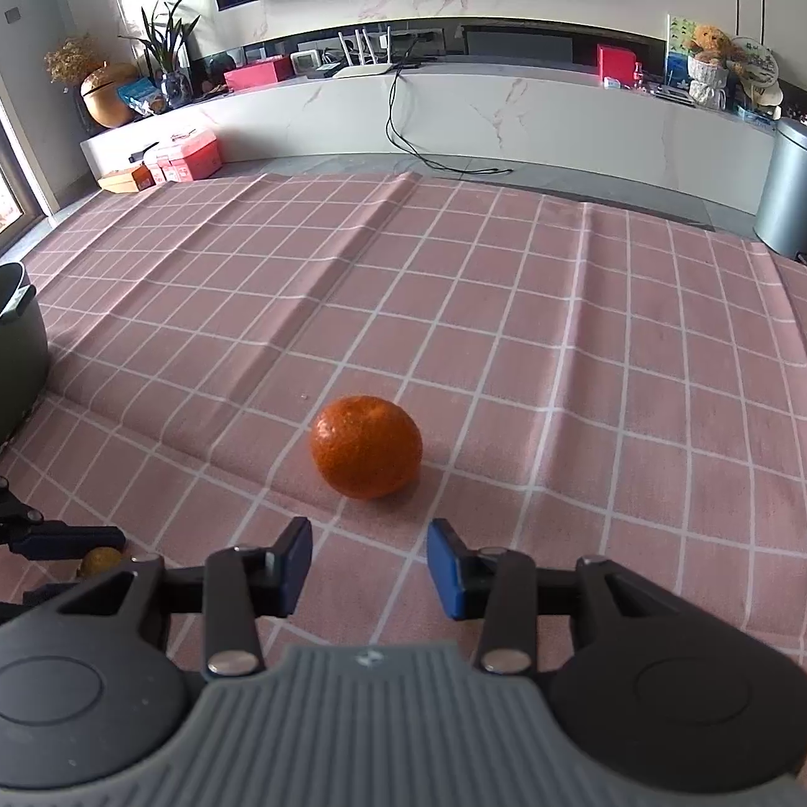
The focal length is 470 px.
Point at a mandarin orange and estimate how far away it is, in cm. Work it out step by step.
Location: (366, 447)
Edge pixels: (310, 453), (422, 442)
Span in pixels = √((422 - 310)² + (453 - 442)²) = 113 px
Real span ≈ 4.6 cm
Depth = focal length × real span / span in pixels = 470 × 4.6 / 113 = 19.1 cm
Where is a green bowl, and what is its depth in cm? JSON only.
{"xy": [6, 373], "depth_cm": 24.7}
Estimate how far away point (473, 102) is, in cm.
120.3
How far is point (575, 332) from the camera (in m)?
0.249
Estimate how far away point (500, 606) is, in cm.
7.8
